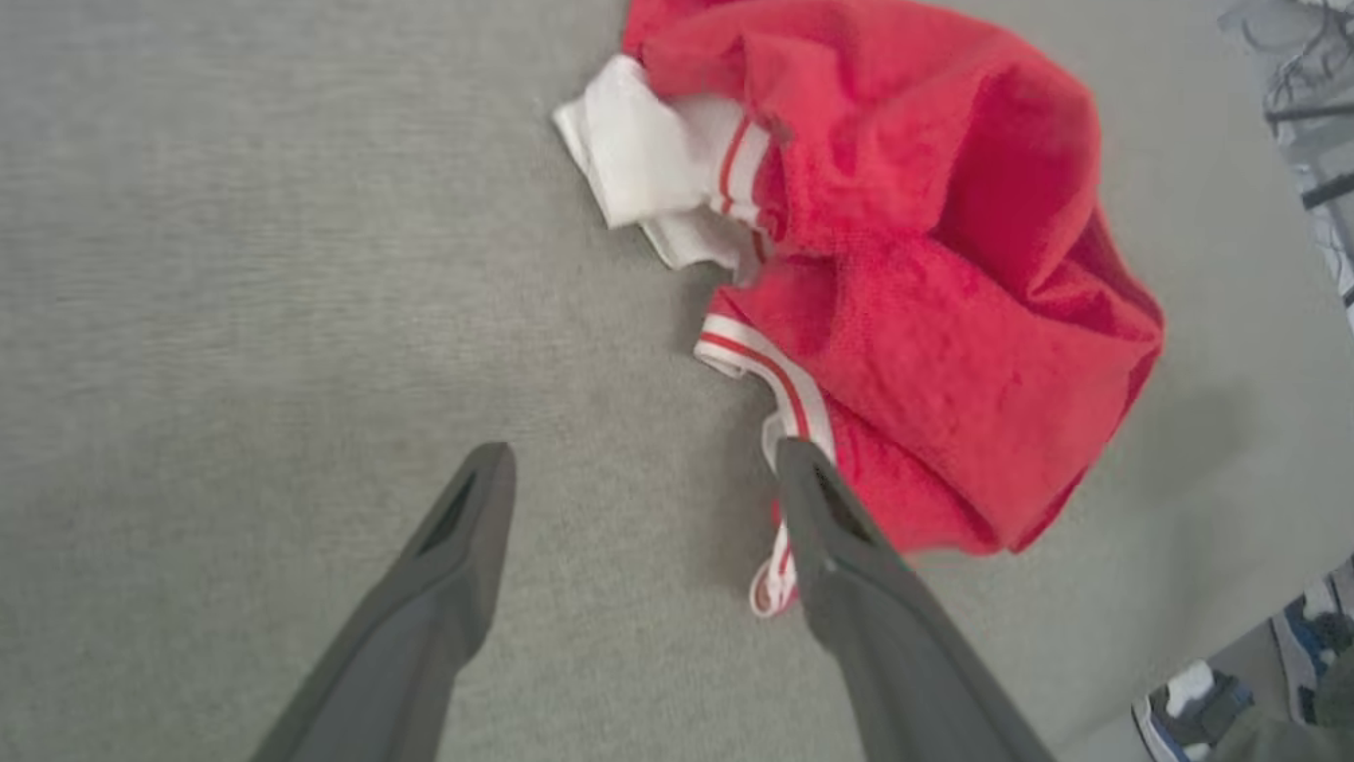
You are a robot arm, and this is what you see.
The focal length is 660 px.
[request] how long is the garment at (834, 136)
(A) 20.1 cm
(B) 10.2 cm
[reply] A
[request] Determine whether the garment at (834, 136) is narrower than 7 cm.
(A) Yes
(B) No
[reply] B
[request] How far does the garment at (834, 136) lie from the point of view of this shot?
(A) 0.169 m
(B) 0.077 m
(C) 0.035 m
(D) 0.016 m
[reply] A
